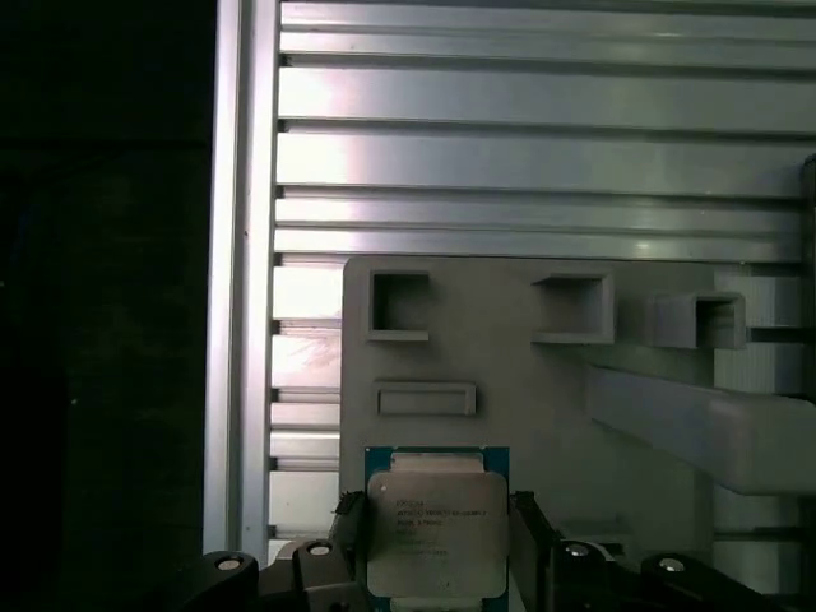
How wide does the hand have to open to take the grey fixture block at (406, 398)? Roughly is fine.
2 centimetres
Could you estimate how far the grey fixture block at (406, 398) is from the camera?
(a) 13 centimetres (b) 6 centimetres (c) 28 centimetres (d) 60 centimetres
c
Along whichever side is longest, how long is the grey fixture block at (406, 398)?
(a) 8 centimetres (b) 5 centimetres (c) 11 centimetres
b
